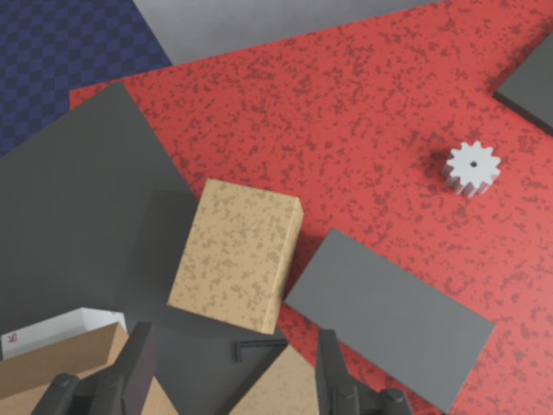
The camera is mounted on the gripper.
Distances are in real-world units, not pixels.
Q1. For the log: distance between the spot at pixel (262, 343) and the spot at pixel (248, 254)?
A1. 0.075 m.

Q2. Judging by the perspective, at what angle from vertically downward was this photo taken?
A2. 18 deg.

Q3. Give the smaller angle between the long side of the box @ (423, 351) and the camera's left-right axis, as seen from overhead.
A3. 34 deg.

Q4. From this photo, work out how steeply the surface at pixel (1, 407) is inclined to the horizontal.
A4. 45 deg.

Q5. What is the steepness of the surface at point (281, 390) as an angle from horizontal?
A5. 0 deg.

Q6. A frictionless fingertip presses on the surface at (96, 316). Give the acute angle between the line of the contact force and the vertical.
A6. 90 deg.

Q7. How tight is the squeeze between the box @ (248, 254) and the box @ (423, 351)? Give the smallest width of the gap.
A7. 0.006 m.

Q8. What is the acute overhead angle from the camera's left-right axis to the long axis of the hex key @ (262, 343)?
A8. 3 deg.

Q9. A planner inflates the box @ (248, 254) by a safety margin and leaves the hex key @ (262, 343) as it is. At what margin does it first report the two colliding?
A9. 0.004 m.

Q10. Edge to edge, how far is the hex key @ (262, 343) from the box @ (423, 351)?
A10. 0.022 m.

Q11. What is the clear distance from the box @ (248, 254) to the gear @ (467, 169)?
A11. 0.114 m.

